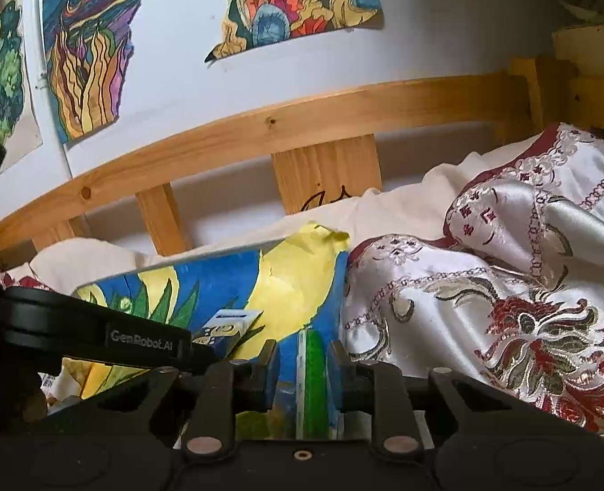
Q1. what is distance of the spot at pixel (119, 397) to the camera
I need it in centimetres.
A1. ~6.9 centimetres

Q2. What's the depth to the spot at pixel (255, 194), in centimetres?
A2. ~42.4 centimetres

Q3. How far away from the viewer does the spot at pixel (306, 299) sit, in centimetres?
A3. ~26.3 centimetres

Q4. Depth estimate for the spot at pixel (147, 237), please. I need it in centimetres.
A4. ~44.6 centimetres

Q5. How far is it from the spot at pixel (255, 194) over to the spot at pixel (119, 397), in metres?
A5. ~0.370 metres

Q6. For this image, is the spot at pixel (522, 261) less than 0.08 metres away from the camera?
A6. No

